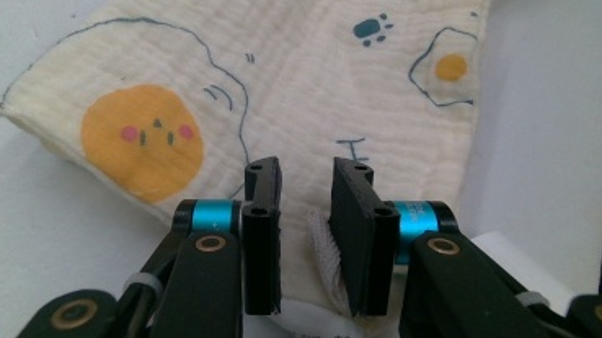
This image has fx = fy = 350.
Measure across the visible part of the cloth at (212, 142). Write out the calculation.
Actual span ≈ 13.8 cm
Edge pixels: (44, 142), (470, 142)
Span in the image = 470 - 44 = 426 px
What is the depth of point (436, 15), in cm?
14.1
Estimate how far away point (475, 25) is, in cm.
13.4
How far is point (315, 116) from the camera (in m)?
0.119
